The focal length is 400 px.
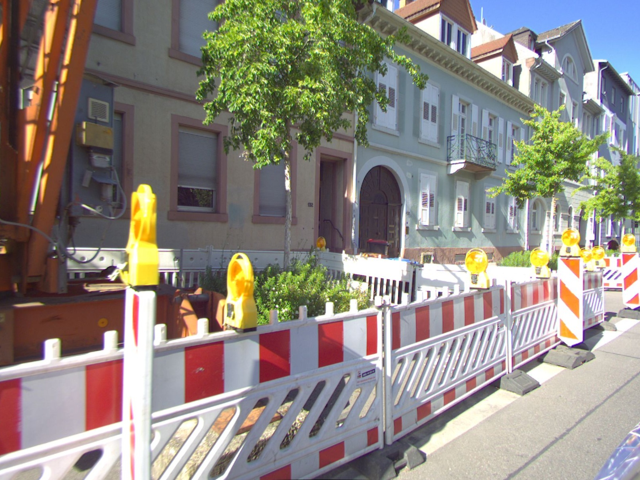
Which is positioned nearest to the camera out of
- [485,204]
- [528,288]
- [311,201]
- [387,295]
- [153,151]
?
[528,288]

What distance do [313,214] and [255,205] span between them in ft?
6.69

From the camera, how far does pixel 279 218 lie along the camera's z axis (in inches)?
436

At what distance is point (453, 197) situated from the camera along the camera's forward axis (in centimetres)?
1714

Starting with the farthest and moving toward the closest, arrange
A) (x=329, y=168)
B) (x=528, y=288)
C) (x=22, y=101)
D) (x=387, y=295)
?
(x=329, y=168)
(x=387, y=295)
(x=528, y=288)
(x=22, y=101)

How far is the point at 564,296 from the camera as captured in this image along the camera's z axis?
5.23 metres

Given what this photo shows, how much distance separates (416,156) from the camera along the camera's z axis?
15.3 meters

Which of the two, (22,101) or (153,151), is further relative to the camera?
(153,151)

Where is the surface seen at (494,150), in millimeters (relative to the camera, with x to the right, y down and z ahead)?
(8761, -4353, 19854)

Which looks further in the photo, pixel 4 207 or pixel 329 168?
pixel 329 168

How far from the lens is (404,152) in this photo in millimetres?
14758

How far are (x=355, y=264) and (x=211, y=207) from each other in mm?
4373

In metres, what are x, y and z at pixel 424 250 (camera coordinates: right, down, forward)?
(4.14, 0.41, 15.73)

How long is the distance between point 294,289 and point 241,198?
4986 millimetres

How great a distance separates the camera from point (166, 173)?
29.6 feet

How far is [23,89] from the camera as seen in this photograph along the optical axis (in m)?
2.76

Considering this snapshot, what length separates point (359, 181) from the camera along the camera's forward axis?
43.3 feet

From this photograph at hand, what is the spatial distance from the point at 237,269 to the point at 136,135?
13.7 feet

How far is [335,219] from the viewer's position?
13216mm

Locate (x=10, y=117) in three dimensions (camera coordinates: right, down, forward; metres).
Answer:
(-2.15, -0.82, 2.77)

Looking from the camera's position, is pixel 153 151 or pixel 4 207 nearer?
pixel 4 207

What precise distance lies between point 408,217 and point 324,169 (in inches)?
153

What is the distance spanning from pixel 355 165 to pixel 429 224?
474 cm
